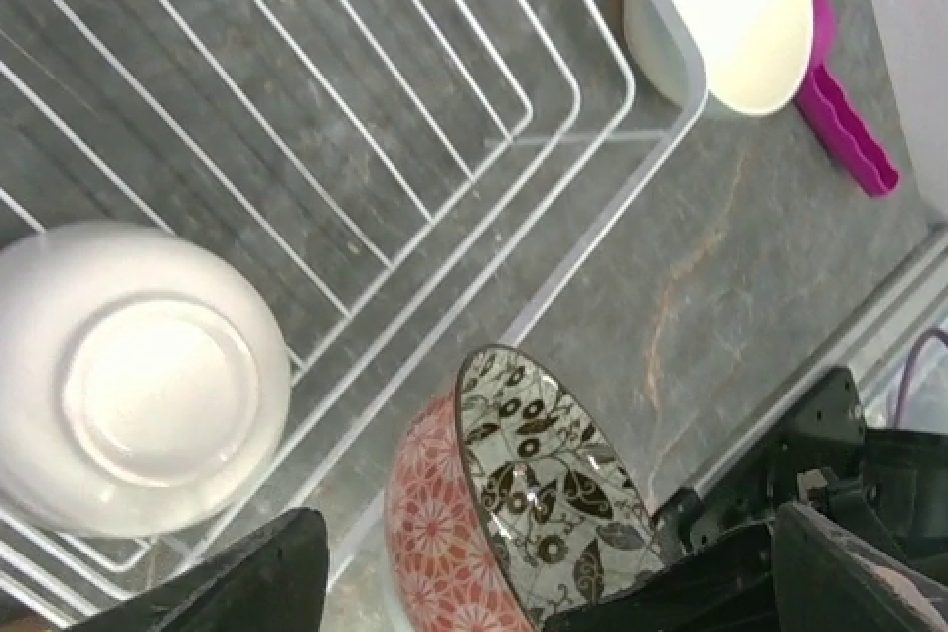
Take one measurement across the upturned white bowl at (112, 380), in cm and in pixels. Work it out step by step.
True span ≈ 9.9 cm
Edges: (110, 223), (110, 535)
Span in the image = 535 − 223 = 312 px
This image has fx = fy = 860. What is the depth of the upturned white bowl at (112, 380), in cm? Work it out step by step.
Depth = focal length × true span ÷ span in the image = 860 × 9.9 ÷ 312 = 27.3 cm
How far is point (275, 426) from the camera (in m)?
0.30
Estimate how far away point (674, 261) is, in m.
0.52
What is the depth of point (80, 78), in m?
0.31
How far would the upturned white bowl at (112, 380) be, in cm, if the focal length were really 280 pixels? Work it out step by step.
Depth = focal length × true span ÷ span in the image = 280 × 9.9 ÷ 312 = 8.9 cm
